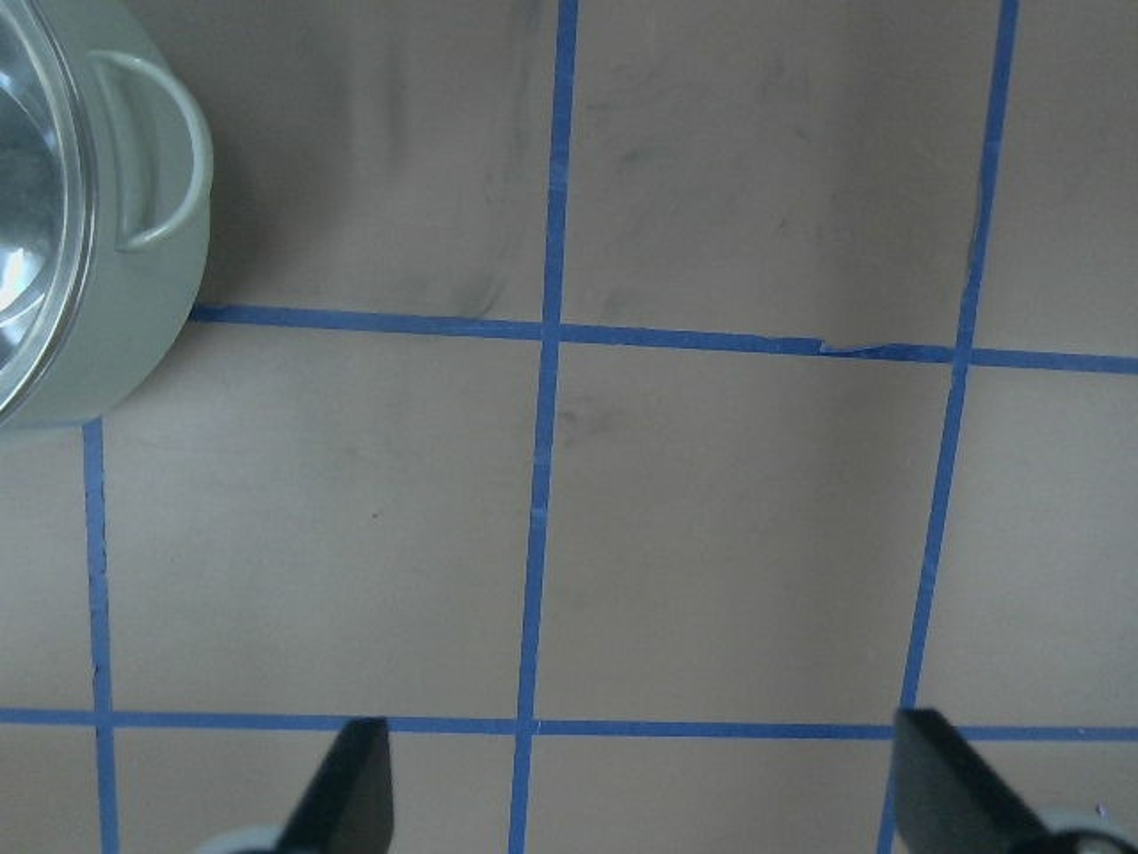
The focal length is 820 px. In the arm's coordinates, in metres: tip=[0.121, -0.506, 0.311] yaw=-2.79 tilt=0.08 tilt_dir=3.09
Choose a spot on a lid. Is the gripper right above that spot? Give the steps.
Lid: pixel (25, 258)
Spot straight below the gripper: (557, 464)
Error right in the image ≈ -0.248 m
Error up in the image ≈ 0.112 m
Image right, in the arm's axes = (cos(yaw), sin(yaw)) = (cos(-2.79), sin(-2.79)) = (-0.939, -0.344)
Image up, in the arm's axes = (-sin(yaw), cos(yaw)) = (0.344, -0.939)
Move = error right × image right + error up × image up = -0.248 × (-0.939, -0.344) + 0.112 × (0.344, -0.939) = (0.271, -0.020) m
New position = tip + move = (0.121, -0.506) + (0.271, -0.020) = (0.392, -0.526) m
Length of the move = √(0.271² + (-0.020)²) = 0.272 m
Lined up (within 0.02 m)? 0.272 ≥ 0.02, so no
